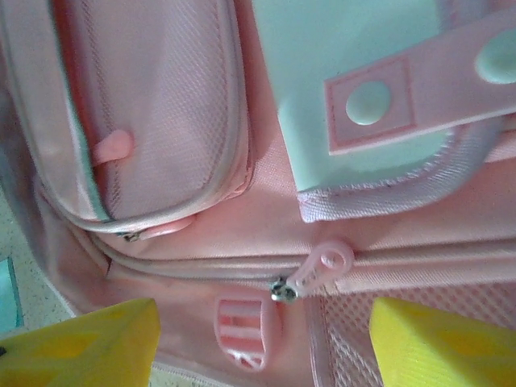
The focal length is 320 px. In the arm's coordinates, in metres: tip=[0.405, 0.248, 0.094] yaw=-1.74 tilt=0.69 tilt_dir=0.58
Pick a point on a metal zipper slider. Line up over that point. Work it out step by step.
Metal zipper slider: pixel (330, 260)
Spot straight below the gripper: (304, 288)
Gap right in the picture ≈ 0.011 m
Gap up in the picture ≈ 0.012 m
Picture right, in the arm's axes = (cos(yaw), sin(yaw)) = (cos(-1.74), sin(-1.74)) = (-0.168, -0.986)
Picture up, in the arm's axes = (-sin(yaw), cos(yaw)) = (0.986, -0.168)
Move = gap right × picture right + gap up × picture up = 0.011 × (-0.168, -0.986) + 0.012 × (0.986, -0.168) = (0.010, -0.013) m
New position = tip + move = (0.405, 0.248) + (0.010, -0.013) = (0.415, 0.235) m
Length of the move = √(0.010² + (-0.013)²) = 0.016 m
Already lined up (within 0.02 m)? 0.016 < 0.02, so yes
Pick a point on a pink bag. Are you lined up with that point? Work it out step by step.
Pink bag: pixel (156, 193)
Spot straight below the gripper: (304, 288)
Gap right in the picture ≈ -0.064 m
Gap up in the picture ≈ 0.038 m
Picture right, in the arm's axes = (cos(yaw), sin(yaw)) = (cos(-1.74), sin(-1.74)) = (-0.168, -0.986)
Picture up, in the arm's axes = (-sin(yaw), cos(yaw)) = (0.986, -0.168)
Move = gap right × picture right + gap up × picture up = -0.064 × (-0.168, -0.986) + 0.038 × (0.986, -0.168) = (0.048, 0.057) m
New position = tip + move = (0.405, 0.248) + (0.048, 0.057) = (0.453, 0.305) m
Length of the move = √(0.048² + 0.057²) = 0.075 m
Lined up (within 0.02 m)? 0.075 ≥ 0.02, so no
